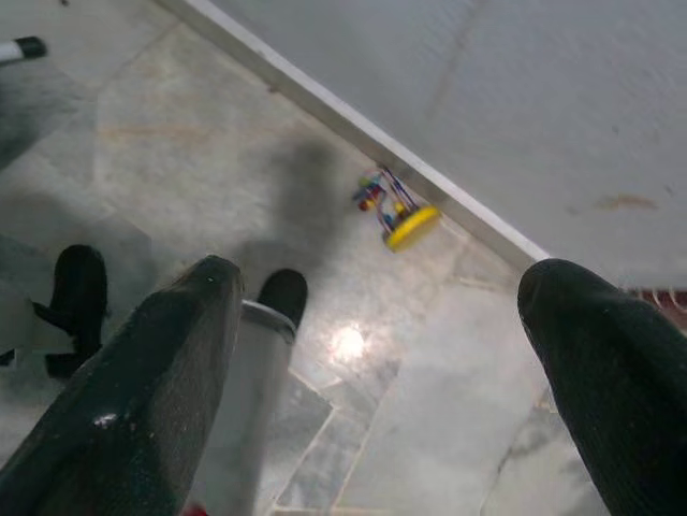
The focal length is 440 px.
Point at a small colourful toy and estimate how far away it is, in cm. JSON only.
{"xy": [411, 220], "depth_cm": 57.3}
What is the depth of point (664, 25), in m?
0.212
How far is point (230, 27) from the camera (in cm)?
57.9
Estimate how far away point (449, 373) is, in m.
0.653
